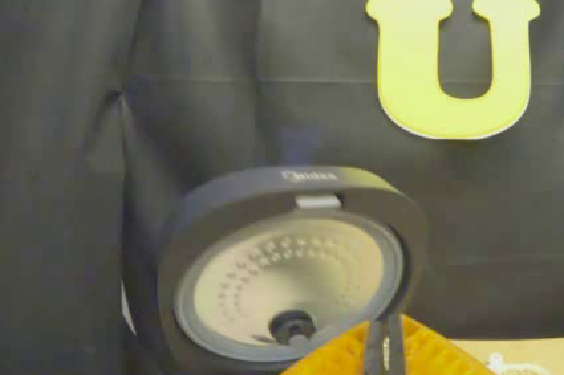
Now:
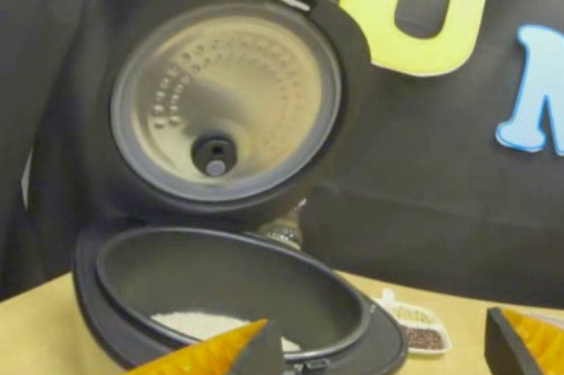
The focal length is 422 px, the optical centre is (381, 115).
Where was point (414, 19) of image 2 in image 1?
[460, 78]
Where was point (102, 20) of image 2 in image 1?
[146, 152]
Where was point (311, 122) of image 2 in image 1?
[382, 267]
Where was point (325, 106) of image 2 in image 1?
[389, 257]
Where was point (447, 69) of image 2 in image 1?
[509, 123]
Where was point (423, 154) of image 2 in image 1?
[509, 211]
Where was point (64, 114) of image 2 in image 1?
[142, 246]
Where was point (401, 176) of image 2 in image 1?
[492, 238]
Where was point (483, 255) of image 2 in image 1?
out of view
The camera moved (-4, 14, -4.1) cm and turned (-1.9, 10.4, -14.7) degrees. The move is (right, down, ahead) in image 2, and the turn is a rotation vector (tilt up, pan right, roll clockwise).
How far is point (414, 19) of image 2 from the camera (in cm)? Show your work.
In image 1: (460, 78)
Lens distortion: too large to triangulate
Depth ~ 91.6 cm
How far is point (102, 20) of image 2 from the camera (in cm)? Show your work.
In image 1: (146, 152)
Lens distortion: too large to triangulate
Depth ~ 73.5 cm
